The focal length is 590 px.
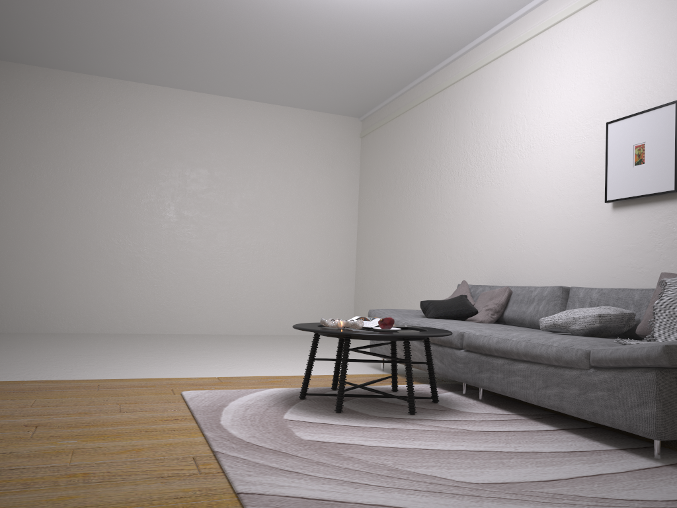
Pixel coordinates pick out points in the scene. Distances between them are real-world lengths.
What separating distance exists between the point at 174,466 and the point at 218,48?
5.25 meters

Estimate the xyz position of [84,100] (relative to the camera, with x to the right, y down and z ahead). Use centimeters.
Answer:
(-346, -192, 729)

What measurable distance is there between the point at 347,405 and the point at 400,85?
4967 millimetres

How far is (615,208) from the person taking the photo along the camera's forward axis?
4.12 metres

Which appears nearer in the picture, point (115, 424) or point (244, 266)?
point (115, 424)

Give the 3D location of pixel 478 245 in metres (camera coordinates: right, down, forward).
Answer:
(1.13, -0.09, 5.67)

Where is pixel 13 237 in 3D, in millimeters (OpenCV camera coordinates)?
(-4128, -200, 6941)

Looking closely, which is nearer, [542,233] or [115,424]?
[115,424]

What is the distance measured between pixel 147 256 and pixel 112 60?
239 cm

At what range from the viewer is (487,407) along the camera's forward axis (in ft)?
11.2

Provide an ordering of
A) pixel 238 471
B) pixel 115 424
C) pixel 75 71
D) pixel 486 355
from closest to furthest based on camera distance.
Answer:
pixel 238 471, pixel 115 424, pixel 486 355, pixel 75 71

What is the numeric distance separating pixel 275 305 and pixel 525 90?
4.51 metres

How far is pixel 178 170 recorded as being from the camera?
7691 millimetres

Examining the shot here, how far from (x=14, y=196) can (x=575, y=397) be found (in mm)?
6769

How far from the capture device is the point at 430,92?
672 centimetres

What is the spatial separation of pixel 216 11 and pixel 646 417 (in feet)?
16.2

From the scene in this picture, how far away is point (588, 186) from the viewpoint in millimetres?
4375

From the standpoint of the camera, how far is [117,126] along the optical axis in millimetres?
7427

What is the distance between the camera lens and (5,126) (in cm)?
695

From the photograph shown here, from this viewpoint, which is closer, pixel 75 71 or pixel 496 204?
pixel 496 204

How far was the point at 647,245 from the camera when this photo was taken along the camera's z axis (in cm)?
385

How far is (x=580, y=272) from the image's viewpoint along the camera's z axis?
173 inches

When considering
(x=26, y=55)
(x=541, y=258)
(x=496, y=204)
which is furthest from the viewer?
(x=26, y=55)
